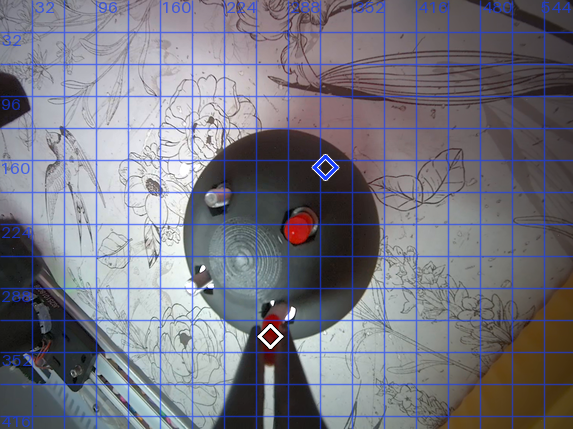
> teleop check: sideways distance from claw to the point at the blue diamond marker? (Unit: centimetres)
2.7 right
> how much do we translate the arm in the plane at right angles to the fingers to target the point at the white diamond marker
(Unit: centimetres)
0.0 right and 0.4 up
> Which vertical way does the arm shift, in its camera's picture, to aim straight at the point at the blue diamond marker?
up
